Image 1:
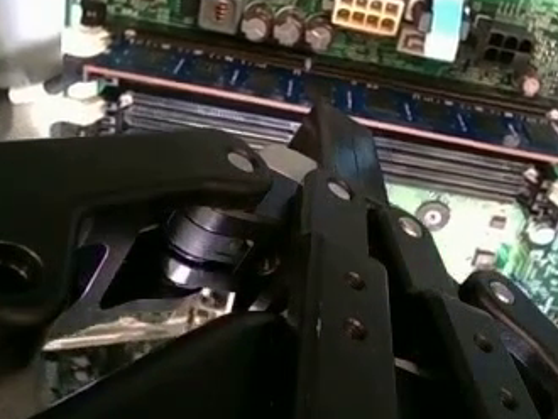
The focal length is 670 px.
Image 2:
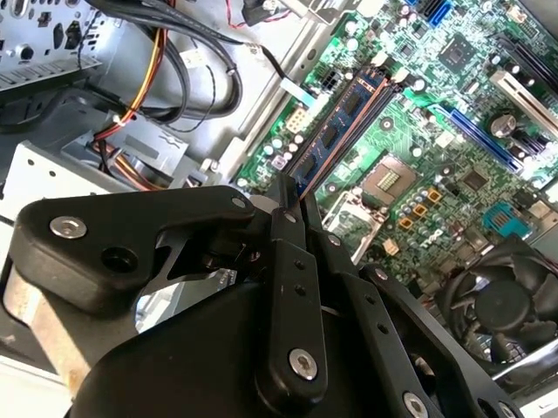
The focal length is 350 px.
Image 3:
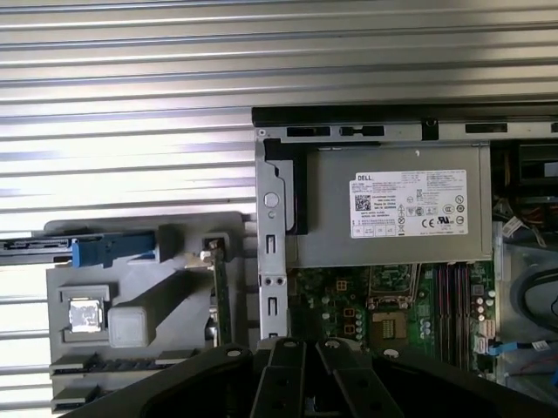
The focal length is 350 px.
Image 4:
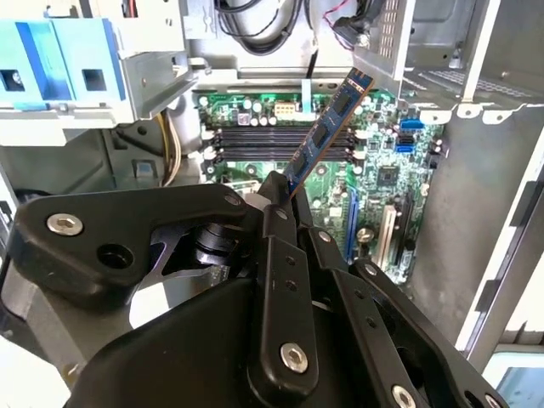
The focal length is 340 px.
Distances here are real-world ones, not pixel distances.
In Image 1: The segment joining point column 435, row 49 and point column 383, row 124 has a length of 0.026 m.
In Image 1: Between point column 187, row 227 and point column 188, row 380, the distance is 0.035 m.
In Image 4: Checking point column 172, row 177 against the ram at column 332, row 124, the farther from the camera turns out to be point column 172, row 177.
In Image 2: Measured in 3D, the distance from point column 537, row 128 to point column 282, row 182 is 0.272 m.
